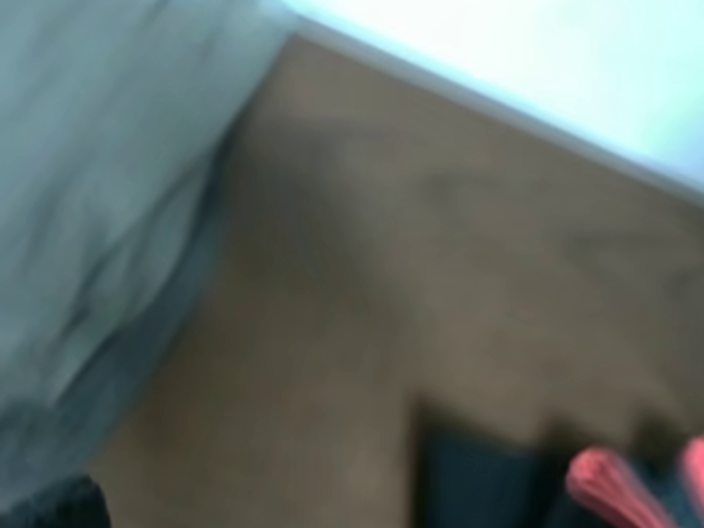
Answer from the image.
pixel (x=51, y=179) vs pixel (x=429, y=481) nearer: Pixel (x=51, y=179).
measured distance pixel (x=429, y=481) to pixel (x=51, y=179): 24 cm.
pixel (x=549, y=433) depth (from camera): 39 cm.
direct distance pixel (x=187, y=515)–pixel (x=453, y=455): 14 cm.
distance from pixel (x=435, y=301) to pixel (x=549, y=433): 11 cm.
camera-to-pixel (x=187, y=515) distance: 31 cm.
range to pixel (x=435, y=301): 40 cm.
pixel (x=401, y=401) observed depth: 37 cm.
